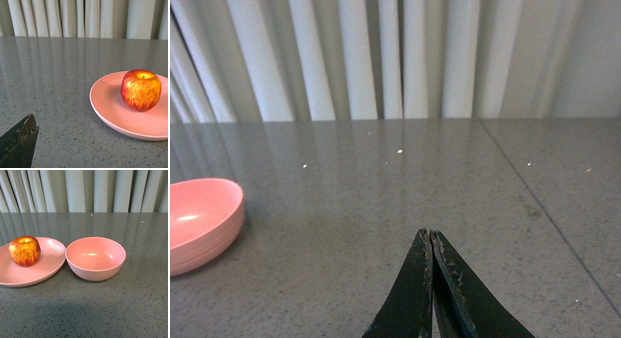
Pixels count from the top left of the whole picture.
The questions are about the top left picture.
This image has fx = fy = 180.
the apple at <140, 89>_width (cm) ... 6.8
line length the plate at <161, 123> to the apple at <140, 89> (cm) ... 7.0
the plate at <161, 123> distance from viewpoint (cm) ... 30.9
